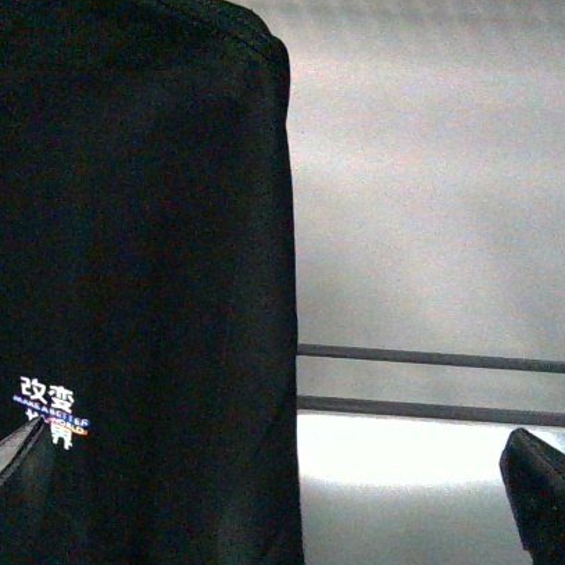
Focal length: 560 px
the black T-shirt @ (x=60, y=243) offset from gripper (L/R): Left: 76mm
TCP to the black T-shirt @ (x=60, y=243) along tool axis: 139mm
